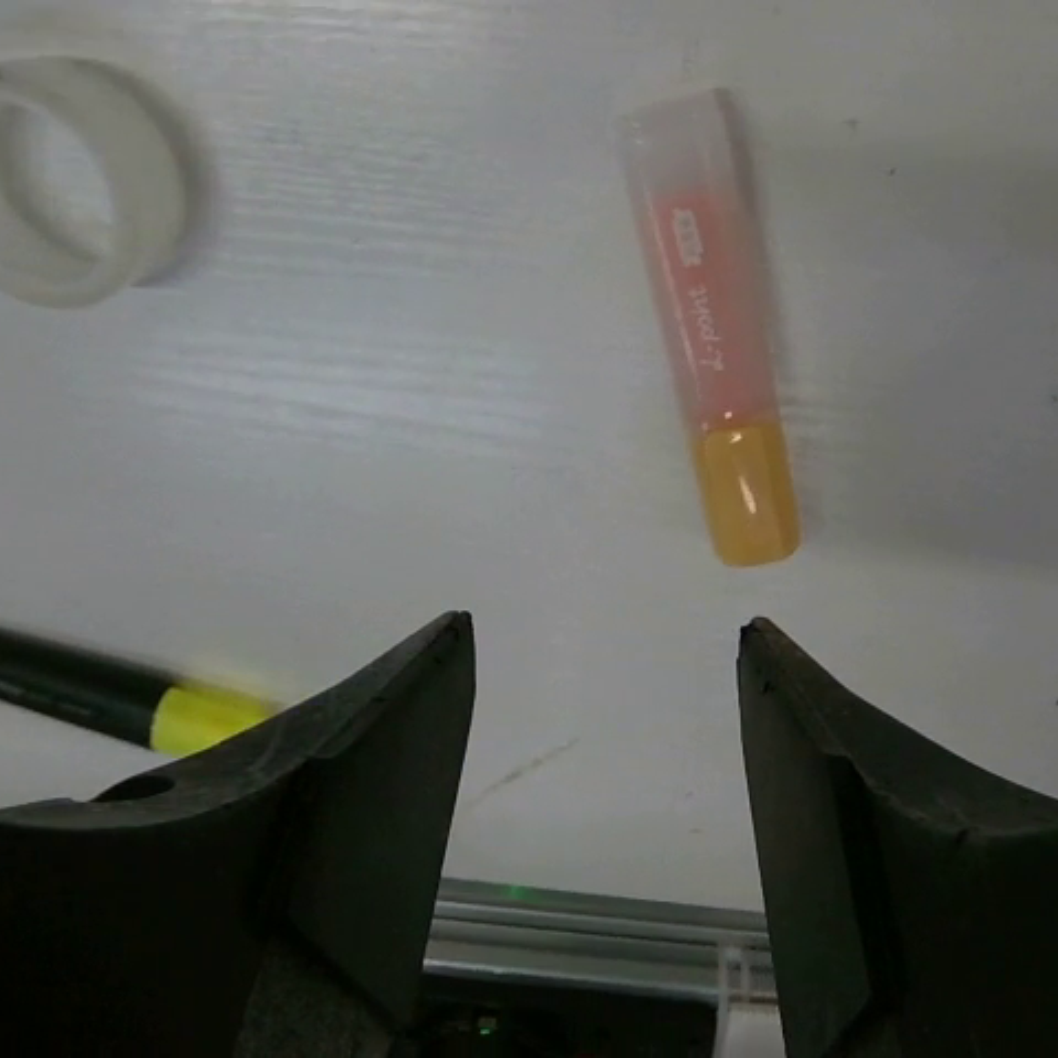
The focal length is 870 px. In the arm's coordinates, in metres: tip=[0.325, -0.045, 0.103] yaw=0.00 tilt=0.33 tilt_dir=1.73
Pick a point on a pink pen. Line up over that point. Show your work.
Pink pen: at (677, 144)
Where the gripper would land: (635, 414)
Gap right in the picture ~ 0.009 m
Gap up in the picture ~ 0.066 m
Picture right, in the arm's axes = (cos(yaw), sin(yaw)) = (cos(0.00), sin(0.00)) = (1.000, 0.000)
Picture up, in the arm's axes = (-sin(yaw), cos(yaw)) = (0.000, 1.000)
Move = gap right * picture right + gap up * picture up = 0.009 * (1.000, 0.000) + 0.066 * (0.000, 1.000) = (0.009, 0.066) m
Goal = tip + move = (0.325, -0.045) + (0.009, 0.066) = (0.334, 0.021) m
Distance to move = sqrt(0.009**2 + 0.066**2) = 0.067 m
Lined up before moving (within 0.02 m)? 0.067 >= 0.02, so no
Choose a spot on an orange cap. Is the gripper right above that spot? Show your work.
Orange cap: at (741, 463)
Where the gripper would land: (635, 414)
Gap right in the picture ~ 0.027 m
Gap up in the picture ~ -0.006 m
Picture right, in the arm's axes = (cos(yaw), sin(yaw)) = (cos(0.00), sin(0.00)) = (1.000, 0.000)
Picture up, in the arm's axes = (-sin(yaw), cos(yaw)) = (0.000, 1.000)
Move = gap right * picture right + gap up * picture up = 0.027 * (1.000, 0.000) + (-0.006) * (0.000, 1.000) = (0.027, -0.006) m
Goal = tip + move = (0.325, -0.045) + (0.027, -0.006) = (0.352, -0.051) m
Distance to move = sqrt(0.027**2 + (-0.006)**2) = 0.028 m
Lined up (within 0.02 m)? 0.028 >= 0.02, so no
